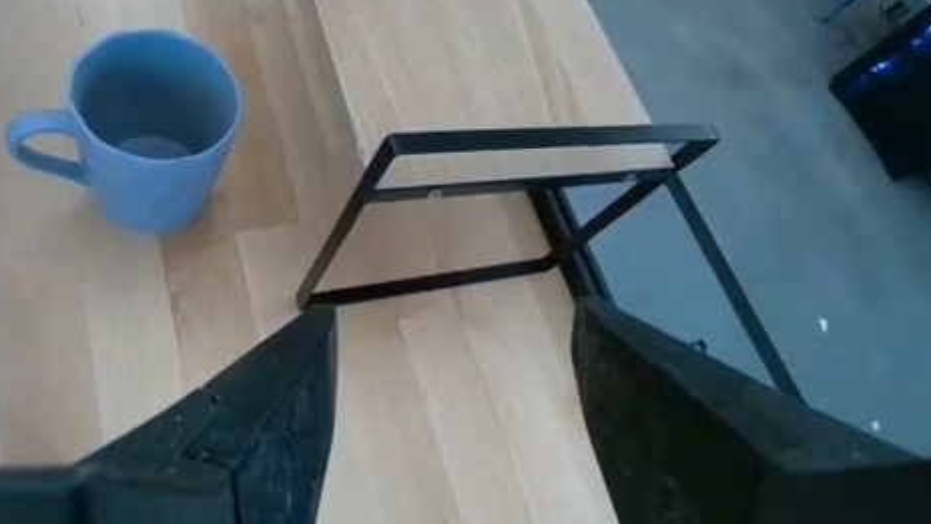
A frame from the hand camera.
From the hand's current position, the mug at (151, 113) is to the left.
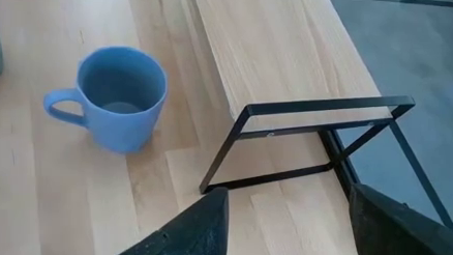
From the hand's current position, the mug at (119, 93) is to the left.
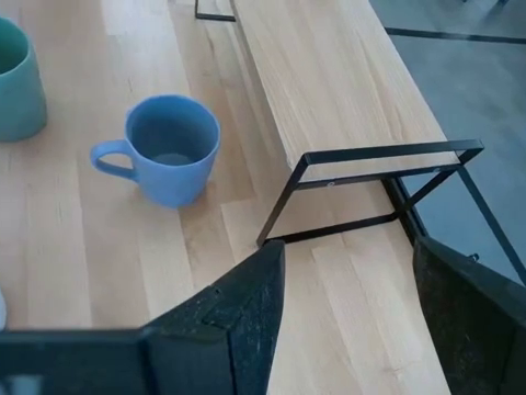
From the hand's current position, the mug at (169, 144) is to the left.
